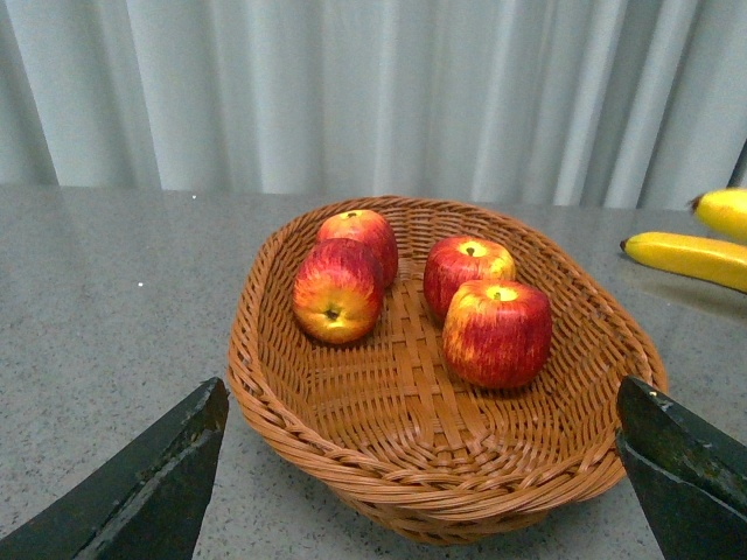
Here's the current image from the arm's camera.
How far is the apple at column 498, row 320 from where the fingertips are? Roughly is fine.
about 18 centimeters
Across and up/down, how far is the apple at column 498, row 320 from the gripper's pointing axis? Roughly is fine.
right 6 centimeters, down 8 centimeters
